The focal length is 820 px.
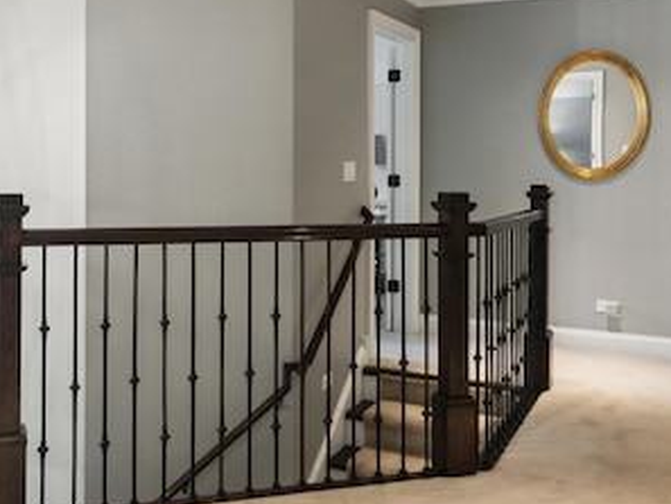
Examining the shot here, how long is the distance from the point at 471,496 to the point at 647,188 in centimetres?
313

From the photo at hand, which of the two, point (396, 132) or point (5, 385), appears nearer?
point (5, 385)

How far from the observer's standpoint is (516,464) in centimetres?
344

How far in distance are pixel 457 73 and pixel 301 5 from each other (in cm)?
199

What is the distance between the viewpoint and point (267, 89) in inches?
163

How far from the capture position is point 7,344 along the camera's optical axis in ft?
8.30

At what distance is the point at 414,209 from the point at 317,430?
1.98 m

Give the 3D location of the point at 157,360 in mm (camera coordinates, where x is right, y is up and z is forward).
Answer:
(-889, -530, 4087)

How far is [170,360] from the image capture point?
4128 millimetres

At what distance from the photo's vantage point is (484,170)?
19.3 ft

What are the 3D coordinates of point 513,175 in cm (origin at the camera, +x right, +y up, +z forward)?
(122, 55, 580)

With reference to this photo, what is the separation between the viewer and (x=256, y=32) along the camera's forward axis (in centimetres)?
409

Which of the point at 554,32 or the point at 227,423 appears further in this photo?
the point at 554,32

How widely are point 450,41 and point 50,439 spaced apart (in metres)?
3.75

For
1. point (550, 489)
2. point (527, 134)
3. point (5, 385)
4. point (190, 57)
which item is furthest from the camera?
point (527, 134)

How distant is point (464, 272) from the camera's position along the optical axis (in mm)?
3113

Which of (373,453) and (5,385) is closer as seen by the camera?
(5,385)

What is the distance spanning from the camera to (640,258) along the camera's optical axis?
5533 millimetres

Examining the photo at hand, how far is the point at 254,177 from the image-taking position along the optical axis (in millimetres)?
4169

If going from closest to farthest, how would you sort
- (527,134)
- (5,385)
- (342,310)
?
(5,385) < (342,310) < (527,134)

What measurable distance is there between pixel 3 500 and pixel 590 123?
14.3 feet

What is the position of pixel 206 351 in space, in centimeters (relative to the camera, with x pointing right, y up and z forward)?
(-66, -49, 419)

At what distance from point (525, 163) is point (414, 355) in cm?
153
